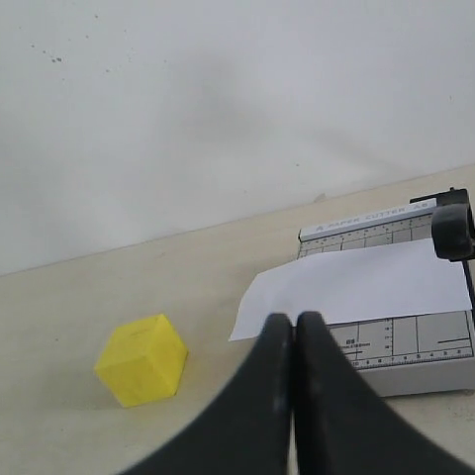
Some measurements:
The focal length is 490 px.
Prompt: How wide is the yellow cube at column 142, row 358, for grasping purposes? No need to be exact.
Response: The yellow cube at column 142, row 358: about 93 mm.

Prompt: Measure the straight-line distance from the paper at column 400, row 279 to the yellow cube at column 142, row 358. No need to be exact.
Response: It's about 258 mm.

